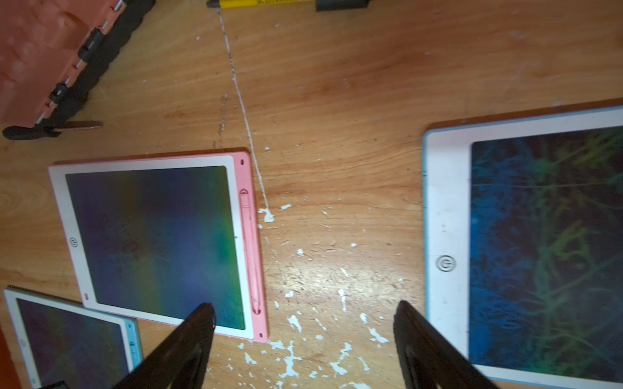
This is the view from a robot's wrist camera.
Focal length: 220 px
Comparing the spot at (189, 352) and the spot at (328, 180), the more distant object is the spot at (328, 180).
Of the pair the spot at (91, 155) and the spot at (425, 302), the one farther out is the spot at (91, 155).
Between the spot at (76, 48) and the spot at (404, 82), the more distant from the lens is the spot at (76, 48).
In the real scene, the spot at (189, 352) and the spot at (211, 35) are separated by 22.4cm, point to point.
